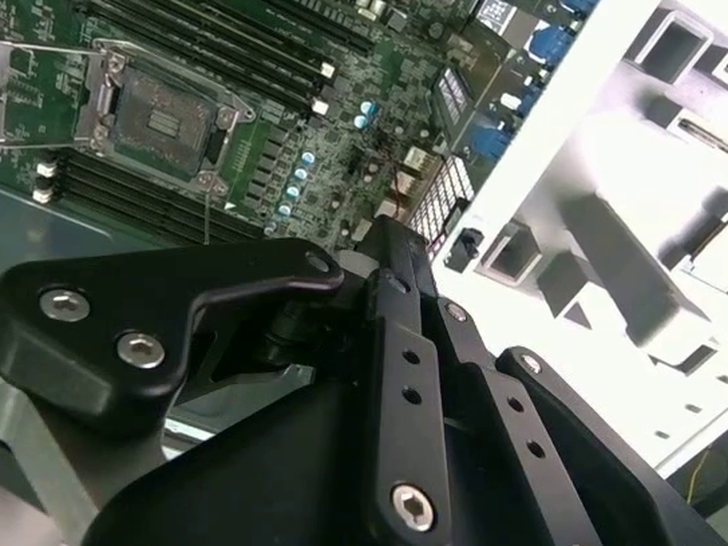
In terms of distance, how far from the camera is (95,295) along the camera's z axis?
0.07m

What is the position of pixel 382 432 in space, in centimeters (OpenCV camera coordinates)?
(0.2, 2.2, 7.2)

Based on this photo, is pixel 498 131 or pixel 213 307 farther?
pixel 498 131

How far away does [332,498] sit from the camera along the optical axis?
0.224 feet

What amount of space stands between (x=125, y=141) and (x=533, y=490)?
1.116 ft

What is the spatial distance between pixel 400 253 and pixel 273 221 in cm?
24.2

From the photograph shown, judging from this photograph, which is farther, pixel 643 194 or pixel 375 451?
pixel 643 194

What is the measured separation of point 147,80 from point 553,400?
1.010 ft

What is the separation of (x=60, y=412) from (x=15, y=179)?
0.36 m

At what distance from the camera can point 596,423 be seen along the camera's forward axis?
10.4cm

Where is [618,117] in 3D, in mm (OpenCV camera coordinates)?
(164, -100, 340)

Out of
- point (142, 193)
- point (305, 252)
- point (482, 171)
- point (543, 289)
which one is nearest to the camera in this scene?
point (305, 252)

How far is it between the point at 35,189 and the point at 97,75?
9.0 centimetres

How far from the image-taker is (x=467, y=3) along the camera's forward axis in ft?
0.97

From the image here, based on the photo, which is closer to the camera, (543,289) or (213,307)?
(213,307)

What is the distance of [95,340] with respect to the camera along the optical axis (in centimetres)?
6.8

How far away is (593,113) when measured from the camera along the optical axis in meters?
0.34

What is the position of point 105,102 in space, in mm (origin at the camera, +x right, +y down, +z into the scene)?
(-160, -105, 322)

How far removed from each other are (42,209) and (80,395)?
35.5cm

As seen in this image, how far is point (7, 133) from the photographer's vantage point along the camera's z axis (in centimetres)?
34.1

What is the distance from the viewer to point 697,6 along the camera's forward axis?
305 millimetres

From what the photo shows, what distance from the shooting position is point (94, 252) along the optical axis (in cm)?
35.1

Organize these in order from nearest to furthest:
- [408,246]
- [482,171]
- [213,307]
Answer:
[213,307], [408,246], [482,171]
